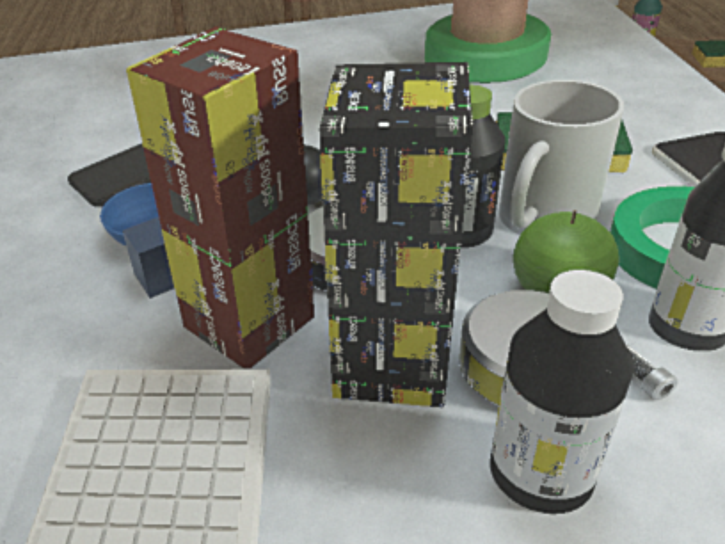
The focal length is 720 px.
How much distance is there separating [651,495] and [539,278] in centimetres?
15.3

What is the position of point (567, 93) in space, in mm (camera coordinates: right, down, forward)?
(157, -141, 604)

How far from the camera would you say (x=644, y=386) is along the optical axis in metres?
0.48

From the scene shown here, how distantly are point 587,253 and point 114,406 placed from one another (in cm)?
32.8

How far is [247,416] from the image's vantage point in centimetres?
44.5

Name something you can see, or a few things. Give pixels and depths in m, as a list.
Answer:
- bolt [651, 377]: 0.477 m
- bottle [562, 395]: 0.360 m
- box [393, 224]: 0.385 m

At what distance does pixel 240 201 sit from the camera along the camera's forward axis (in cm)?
41.8

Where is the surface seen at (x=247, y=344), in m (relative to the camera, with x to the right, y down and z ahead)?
(-0.079, 0.049, 0.483)

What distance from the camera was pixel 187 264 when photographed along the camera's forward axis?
1.546ft

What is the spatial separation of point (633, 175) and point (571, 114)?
0.10 metres

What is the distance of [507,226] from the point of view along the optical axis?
0.62 metres

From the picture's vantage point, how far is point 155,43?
0.96 m

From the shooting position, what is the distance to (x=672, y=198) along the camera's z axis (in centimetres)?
61.1

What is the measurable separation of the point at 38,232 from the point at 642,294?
504mm

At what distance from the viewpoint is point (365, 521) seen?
411 mm
